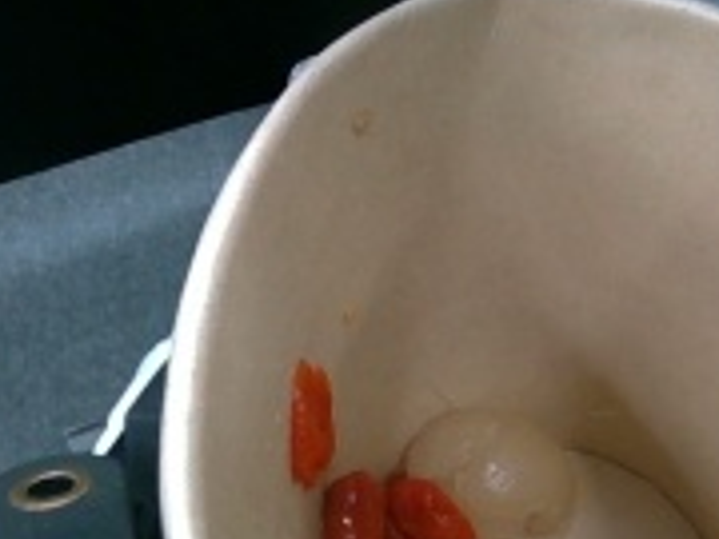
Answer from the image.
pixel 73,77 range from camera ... 1097 mm
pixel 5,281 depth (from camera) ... 1431 mm
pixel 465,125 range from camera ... 114 mm
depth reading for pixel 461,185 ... 125 mm
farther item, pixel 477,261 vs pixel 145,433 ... Pixel 477,261
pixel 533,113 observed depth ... 113 mm
